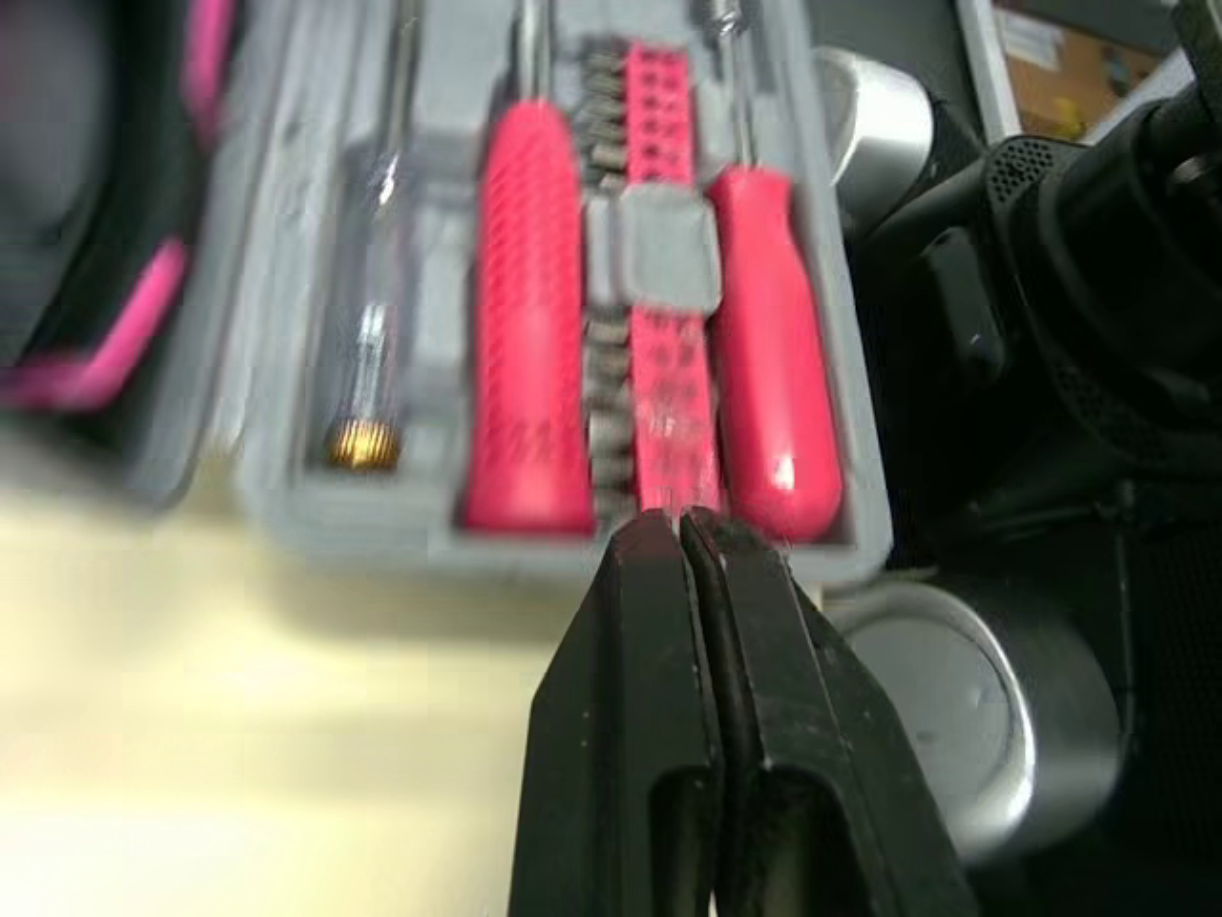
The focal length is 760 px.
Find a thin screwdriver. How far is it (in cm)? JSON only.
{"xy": [527, 488], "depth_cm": 13.2}
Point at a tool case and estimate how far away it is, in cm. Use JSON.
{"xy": [239, 383], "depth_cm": 12.7}
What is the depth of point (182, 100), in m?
0.127
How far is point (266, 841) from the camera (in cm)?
11.7
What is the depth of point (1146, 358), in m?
0.217
